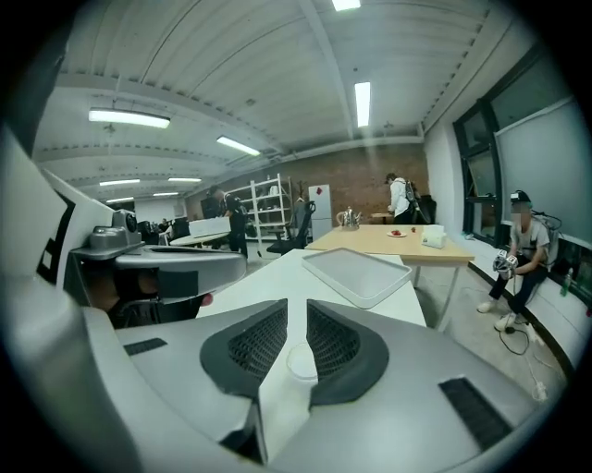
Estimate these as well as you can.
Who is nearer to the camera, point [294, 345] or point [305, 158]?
Point [294, 345]
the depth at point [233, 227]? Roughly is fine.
8 ft
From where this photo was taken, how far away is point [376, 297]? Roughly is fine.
1 ft
